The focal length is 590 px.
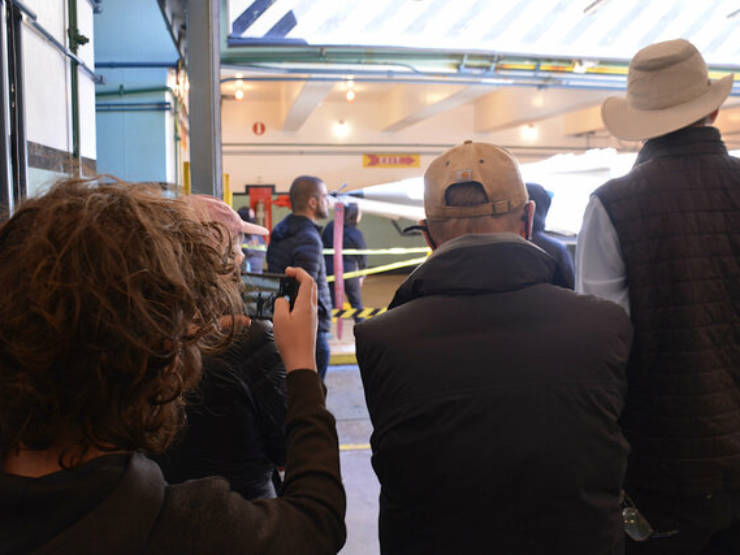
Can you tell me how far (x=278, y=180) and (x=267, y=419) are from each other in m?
16.2

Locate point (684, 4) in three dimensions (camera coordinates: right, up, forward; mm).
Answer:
(2653, 2303, 5037)

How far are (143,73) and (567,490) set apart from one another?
6783mm

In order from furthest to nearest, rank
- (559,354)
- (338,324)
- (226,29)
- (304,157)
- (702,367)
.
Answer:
(304,157) → (338,324) → (226,29) → (702,367) → (559,354)

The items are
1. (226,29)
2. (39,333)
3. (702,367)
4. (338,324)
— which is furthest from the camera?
(338,324)

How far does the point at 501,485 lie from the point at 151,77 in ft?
22.2

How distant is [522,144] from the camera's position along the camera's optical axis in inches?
697

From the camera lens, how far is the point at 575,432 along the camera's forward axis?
1.21 meters

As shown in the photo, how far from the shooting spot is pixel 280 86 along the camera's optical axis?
14.9 metres

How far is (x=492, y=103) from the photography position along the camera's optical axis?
52.5ft

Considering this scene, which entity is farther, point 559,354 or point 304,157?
point 304,157

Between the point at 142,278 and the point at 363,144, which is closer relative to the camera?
the point at 142,278

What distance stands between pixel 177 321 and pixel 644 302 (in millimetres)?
1324

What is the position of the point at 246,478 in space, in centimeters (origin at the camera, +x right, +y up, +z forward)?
(-32, -53, 154)

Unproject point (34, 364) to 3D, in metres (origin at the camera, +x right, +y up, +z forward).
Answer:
(-0.41, -0.11, 0.72)

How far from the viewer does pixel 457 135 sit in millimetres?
17856

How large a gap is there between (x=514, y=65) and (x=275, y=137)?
42.2 feet

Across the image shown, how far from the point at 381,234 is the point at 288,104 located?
17.4ft

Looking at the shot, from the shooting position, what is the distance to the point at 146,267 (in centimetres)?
77

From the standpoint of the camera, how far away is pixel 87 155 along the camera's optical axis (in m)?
3.21

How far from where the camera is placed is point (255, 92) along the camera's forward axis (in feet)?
52.2

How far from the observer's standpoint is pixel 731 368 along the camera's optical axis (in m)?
1.60

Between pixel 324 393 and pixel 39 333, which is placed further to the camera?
pixel 324 393
